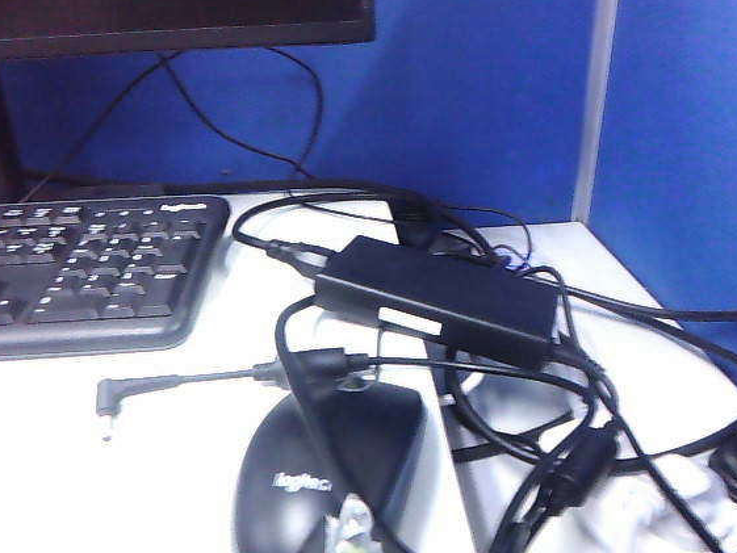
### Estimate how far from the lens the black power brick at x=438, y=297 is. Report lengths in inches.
12.5in

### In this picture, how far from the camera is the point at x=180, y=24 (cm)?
36.5cm

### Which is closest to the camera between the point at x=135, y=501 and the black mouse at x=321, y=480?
The black mouse at x=321, y=480

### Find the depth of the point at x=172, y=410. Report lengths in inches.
10.9in

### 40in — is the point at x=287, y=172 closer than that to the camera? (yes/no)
Yes

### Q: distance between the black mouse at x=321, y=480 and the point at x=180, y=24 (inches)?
11.6in

